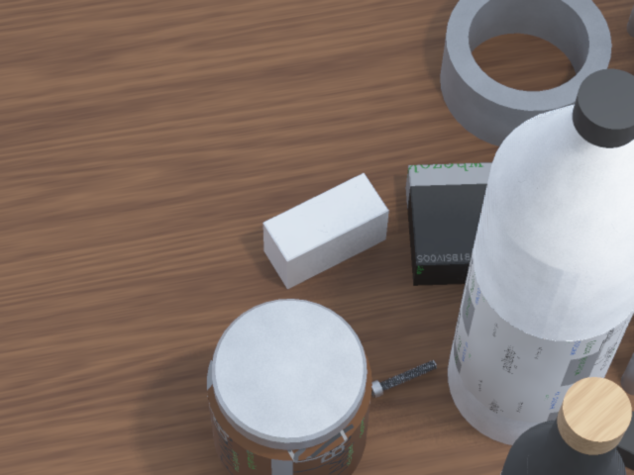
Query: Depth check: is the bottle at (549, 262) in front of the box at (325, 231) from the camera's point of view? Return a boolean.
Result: True
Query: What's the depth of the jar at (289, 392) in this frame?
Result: Around 83.8 centimeters.
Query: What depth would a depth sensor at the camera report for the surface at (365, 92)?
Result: Around 104.1 centimeters.
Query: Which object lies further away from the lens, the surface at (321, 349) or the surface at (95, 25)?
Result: The surface at (95, 25).
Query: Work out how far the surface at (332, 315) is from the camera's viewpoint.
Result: Around 85.8 centimeters.
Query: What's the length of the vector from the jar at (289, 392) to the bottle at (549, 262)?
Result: Around 17.8 centimeters.
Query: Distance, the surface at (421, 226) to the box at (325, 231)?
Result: Around 5.9 centimeters.
